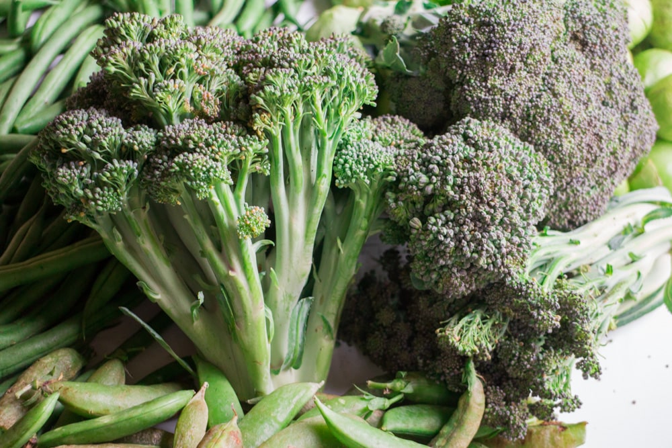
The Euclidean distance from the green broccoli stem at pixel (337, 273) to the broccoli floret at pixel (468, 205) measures 7.4 centimetres.
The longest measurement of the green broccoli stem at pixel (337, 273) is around 10.0 centimetres.
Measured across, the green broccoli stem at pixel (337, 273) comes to 1.8 centimetres.
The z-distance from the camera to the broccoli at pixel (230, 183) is 33.8 centimetres.
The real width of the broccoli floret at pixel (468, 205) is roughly 8.1 centimetres.
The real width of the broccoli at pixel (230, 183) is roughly 18.4 centimetres.
